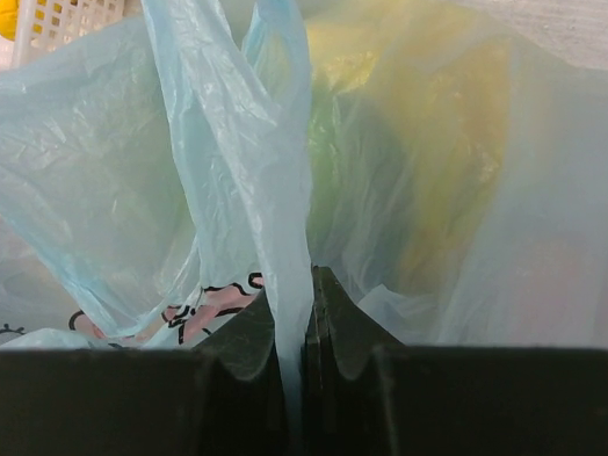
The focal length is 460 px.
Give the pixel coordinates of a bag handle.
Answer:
(251,166)

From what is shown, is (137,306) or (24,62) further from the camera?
(24,62)

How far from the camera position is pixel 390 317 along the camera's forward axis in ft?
0.765

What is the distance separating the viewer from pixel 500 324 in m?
0.225

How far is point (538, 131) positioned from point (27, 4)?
0.343 meters

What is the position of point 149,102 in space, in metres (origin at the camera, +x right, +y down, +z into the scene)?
(-0.086, -0.070, 0.251)

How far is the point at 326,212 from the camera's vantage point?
233 mm

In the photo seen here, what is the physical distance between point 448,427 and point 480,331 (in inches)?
8.47

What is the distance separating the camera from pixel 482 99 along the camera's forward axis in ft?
0.765

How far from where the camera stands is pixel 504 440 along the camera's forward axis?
0.096 feet

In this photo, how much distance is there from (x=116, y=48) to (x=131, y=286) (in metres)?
0.130

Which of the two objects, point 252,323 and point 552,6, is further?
point 552,6

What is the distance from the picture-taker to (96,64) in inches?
9.58

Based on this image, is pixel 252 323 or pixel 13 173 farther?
pixel 13 173

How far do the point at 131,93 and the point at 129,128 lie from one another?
0.019m

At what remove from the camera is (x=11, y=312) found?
249 mm

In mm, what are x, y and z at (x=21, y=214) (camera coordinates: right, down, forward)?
(-151, -7, 243)

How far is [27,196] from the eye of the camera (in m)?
0.244
